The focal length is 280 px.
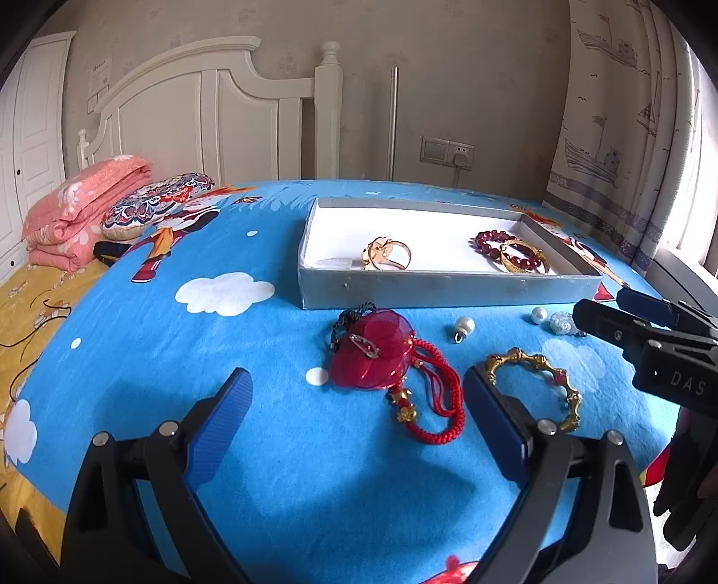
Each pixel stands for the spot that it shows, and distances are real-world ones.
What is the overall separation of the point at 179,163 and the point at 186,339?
104.6 cm

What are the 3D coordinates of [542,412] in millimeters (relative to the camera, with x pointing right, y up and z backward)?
(107, -67, -123)

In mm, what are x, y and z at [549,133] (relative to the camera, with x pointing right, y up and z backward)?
(649, 550, -651)

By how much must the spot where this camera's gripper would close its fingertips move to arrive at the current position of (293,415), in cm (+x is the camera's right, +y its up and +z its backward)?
(-3.2, -2.4, 0.5)

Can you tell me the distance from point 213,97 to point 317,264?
93.3cm

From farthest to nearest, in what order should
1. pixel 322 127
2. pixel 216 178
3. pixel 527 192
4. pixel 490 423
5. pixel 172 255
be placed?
pixel 216 178 → pixel 527 192 → pixel 322 127 → pixel 172 255 → pixel 490 423

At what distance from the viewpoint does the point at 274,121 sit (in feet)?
2.416

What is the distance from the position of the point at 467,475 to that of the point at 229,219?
1.223ft

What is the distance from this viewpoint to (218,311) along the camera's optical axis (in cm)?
18.6

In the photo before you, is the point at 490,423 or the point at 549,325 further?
the point at 549,325

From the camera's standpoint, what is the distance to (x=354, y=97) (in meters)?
0.709

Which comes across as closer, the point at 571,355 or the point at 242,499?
the point at 242,499

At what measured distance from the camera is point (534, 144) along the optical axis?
69.0 cm

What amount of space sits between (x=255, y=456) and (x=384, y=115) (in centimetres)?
90.4

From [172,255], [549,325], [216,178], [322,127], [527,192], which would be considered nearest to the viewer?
[549,325]

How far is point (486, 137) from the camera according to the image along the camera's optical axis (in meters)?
0.717

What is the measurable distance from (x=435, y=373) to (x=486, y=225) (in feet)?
0.874

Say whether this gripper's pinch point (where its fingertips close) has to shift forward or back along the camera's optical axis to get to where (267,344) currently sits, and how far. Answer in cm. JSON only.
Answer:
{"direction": "forward", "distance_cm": 3.3}

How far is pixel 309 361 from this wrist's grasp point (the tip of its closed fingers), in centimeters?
3.7

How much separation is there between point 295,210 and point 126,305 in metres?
0.256

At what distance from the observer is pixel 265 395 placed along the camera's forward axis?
0.438ft

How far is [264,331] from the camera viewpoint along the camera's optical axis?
173 mm

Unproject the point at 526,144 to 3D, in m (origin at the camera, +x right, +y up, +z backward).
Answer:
(0.560, 0.504, -0.696)

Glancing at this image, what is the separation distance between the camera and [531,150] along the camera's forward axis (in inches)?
27.68

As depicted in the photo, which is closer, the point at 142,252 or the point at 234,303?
the point at 234,303

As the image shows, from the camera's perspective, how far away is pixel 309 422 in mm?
123

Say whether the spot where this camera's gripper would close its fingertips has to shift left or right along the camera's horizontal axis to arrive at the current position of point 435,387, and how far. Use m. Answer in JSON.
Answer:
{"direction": "right", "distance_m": 0.043}
